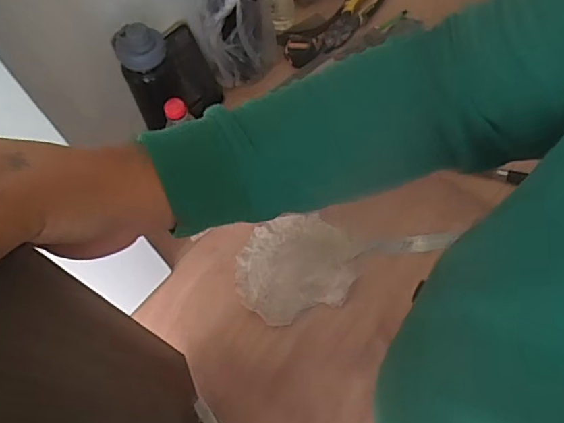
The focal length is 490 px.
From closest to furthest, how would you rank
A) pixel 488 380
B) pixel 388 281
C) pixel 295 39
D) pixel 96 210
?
1. pixel 488 380
2. pixel 96 210
3. pixel 388 281
4. pixel 295 39

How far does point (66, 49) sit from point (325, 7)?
56.4 cm

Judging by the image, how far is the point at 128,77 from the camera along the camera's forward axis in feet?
2.381

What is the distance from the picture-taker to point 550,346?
0.205 metres

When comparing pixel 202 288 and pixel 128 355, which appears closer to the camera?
pixel 128 355

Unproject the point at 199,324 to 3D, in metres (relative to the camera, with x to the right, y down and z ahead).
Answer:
(-0.124, 0.171, 0.735)

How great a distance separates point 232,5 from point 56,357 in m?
0.626

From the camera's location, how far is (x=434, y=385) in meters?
0.277

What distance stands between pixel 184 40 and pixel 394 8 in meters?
0.444

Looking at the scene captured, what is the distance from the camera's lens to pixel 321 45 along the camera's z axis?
0.960 metres

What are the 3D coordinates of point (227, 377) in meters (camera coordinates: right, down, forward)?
(-0.076, 0.233, 0.685)

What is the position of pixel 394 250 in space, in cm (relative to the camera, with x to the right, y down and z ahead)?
(17.8, 6.3, 78.0)

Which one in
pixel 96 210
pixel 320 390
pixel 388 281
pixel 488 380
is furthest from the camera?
pixel 388 281

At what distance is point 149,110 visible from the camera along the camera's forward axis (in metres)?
0.795

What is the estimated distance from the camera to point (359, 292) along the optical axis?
2.378 ft

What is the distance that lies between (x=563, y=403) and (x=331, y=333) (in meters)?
0.516

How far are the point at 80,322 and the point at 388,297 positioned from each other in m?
0.461

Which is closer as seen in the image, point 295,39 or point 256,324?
point 256,324

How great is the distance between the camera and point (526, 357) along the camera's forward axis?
0.707 ft

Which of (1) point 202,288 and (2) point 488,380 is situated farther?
(1) point 202,288

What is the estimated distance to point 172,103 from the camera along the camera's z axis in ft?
2.351

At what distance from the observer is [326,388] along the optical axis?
0.658 meters

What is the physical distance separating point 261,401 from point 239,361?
0.217 ft
